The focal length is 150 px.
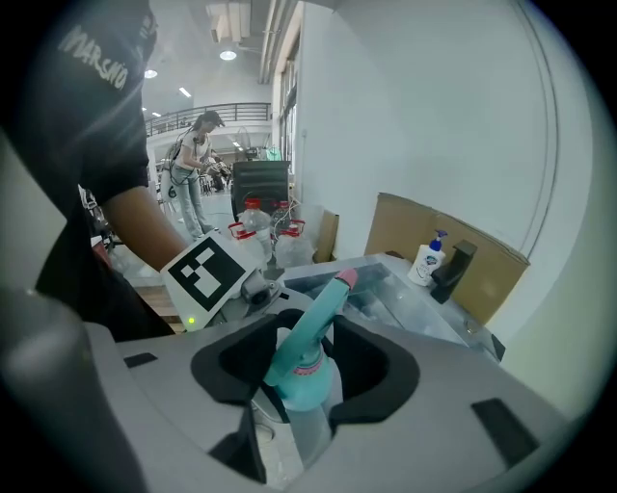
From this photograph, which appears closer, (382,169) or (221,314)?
(221,314)

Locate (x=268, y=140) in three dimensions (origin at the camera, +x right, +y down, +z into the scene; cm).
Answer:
(-140.4, -404.5, 470.0)

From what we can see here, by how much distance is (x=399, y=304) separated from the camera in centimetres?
39.8

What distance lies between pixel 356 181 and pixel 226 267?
887 mm

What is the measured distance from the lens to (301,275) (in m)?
0.410

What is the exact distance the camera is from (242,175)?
3.746ft

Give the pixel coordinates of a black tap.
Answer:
[451,270]

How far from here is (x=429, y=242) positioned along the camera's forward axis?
1.347ft

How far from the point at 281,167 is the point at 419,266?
128.5 cm

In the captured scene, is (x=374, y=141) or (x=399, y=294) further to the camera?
(x=374, y=141)

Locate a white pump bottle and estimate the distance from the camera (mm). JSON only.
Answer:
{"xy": [425, 262], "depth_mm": 341}

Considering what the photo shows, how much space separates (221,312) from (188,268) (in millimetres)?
53

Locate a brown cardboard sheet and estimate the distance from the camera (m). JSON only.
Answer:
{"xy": [425, 223], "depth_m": 0.423}

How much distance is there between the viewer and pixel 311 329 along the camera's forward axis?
7.8cm

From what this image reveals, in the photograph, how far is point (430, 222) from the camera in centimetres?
40.4

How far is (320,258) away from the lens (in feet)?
4.348

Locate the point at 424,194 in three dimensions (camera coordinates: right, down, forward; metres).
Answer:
(0.435, -0.188, 0.427)

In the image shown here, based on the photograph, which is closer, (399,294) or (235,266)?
(235,266)

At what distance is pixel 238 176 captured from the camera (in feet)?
3.725

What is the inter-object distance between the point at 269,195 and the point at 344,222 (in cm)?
73.0
